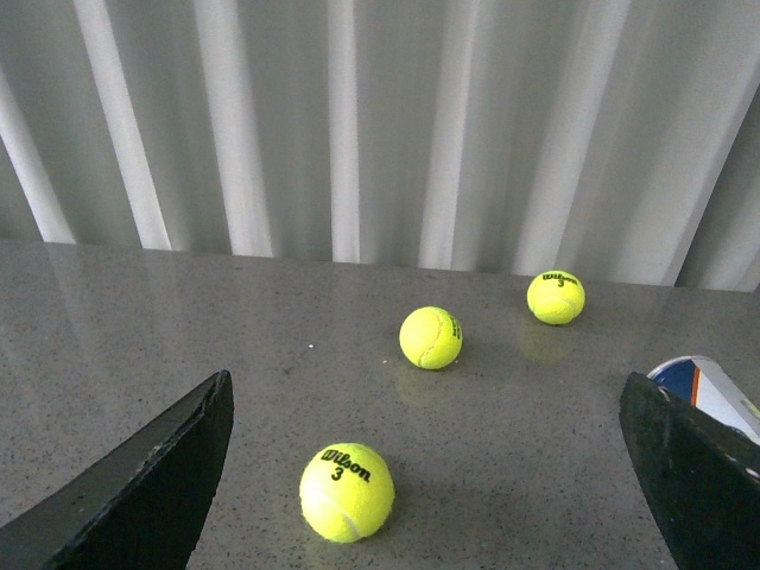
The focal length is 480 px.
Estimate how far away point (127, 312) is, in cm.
57.9
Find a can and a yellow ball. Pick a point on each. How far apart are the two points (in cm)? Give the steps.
Can: pixel (695, 379), depth ≈ 35.5 cm
Yellow ball: pixel (347, 483), depth ≈ 32.2 cm
Difference in the image plane ≈ 26.9 cm
Depth difference = 35.5 − 32.2 = 3.3 cm
Straight-line distance = √(difference in the image plane² + depth difference²) = √(26.9² + 3.3²) = 27.1 cm
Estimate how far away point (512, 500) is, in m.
0.381
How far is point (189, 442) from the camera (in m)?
0.080
